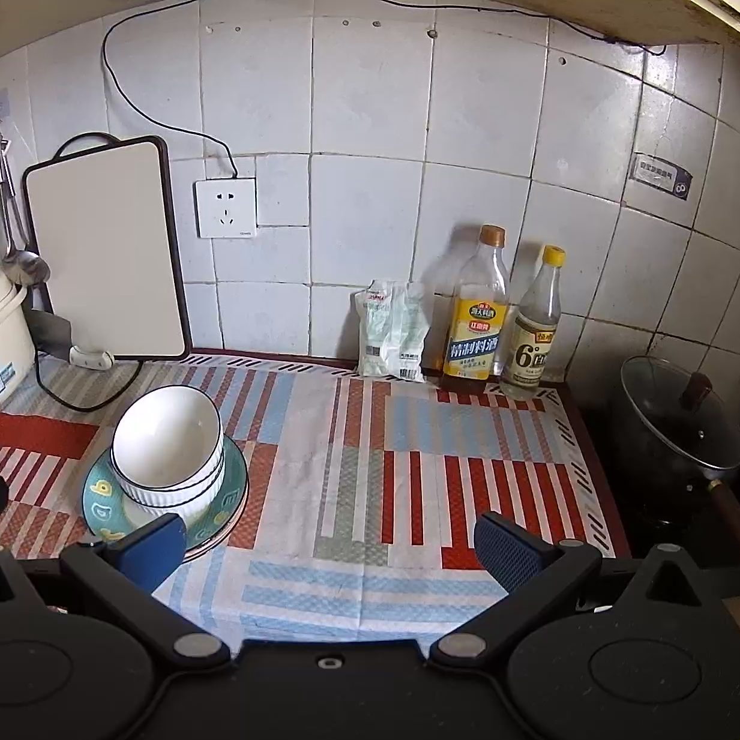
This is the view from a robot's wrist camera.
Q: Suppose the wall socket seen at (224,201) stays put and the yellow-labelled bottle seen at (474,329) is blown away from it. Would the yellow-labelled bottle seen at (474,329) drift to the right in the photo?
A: Yes.
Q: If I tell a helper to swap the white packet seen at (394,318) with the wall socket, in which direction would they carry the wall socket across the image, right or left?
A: Right.
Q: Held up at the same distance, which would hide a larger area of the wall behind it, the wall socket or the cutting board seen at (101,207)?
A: The cutting board.
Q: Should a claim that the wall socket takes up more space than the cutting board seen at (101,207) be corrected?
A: Yes.
